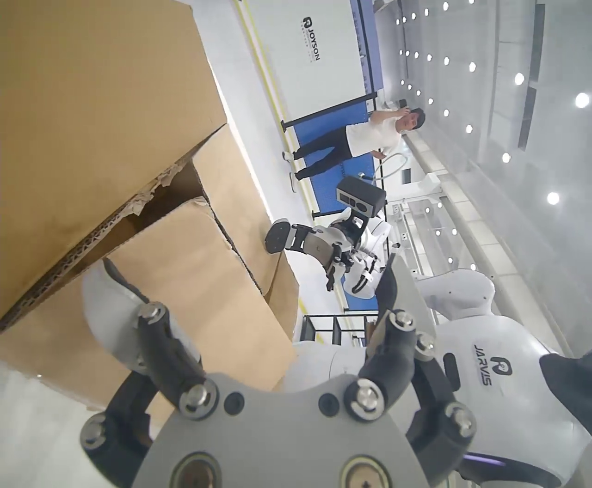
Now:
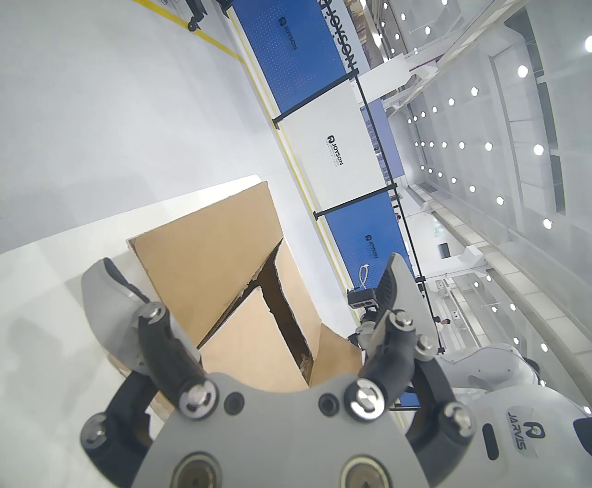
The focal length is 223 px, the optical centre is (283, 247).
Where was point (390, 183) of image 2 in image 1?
[370, 92]
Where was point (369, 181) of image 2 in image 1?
[348, 88]
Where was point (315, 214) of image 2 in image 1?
[283, 124]
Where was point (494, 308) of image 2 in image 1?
[437, 232]
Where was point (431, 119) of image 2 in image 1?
[421, 24]
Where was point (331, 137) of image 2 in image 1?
[307, 20]
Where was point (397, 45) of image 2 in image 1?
out of view
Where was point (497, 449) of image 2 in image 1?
[459, 381]
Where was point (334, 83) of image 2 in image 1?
out of view
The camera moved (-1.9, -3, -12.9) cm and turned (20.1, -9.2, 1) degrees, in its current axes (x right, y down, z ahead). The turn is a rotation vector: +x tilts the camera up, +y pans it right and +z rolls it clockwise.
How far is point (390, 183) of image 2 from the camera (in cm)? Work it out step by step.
Same point in image 1: (370, 92)
Lens distortion: too large to triangulate
Estimated depth ≈ 278.3 cm
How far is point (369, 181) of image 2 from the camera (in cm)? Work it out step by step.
Same point in image 1: (348, 88)
Lens distortion: too large to triangulate
Estimated depth ≈ 282.4 cm
